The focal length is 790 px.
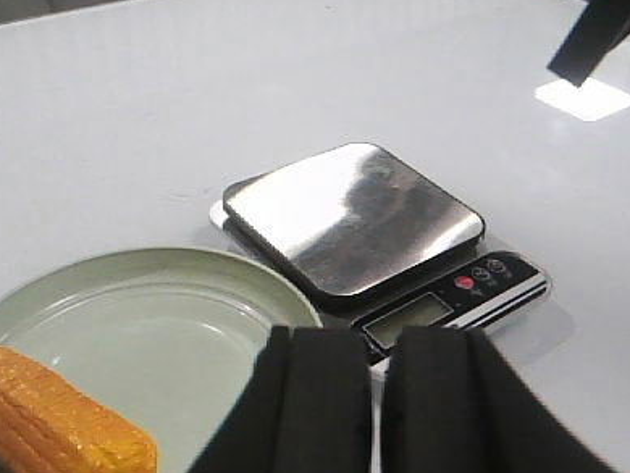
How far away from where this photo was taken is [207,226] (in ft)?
1.895

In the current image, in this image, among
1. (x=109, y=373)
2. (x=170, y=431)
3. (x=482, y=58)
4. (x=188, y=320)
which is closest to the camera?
(x=170, y=431)

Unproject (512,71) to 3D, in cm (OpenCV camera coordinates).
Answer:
(20.4, -17.0, 80.0)

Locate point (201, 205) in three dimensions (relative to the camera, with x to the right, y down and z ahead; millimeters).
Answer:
(-84, -23, 598)

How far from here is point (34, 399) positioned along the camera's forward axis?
38.4cm

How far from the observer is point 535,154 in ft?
2.188

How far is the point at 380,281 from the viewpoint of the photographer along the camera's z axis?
0.471m

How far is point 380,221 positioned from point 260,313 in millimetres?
100

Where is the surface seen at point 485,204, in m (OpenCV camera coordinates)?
(0.132, -0.025, 0.606)

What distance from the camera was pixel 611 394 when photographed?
452 mm

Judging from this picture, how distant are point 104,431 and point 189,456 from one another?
55mm

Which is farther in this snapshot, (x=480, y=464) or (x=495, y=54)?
(x=495, y=54)

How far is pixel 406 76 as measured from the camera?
78.8 centimetres

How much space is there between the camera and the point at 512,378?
0.098 m

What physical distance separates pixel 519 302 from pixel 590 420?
80mm

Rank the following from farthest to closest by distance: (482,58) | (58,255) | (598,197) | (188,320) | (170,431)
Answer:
(482,58) → (598,197) → (58,255) → (188,320) → (170,431)

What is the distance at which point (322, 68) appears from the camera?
798mm

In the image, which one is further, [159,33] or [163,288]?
[159,33]

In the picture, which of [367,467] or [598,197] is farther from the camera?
[598,197]

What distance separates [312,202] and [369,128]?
0.621 feet

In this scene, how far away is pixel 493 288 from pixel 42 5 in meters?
0.894

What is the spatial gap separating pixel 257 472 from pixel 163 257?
0.438 m

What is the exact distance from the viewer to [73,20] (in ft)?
2.901
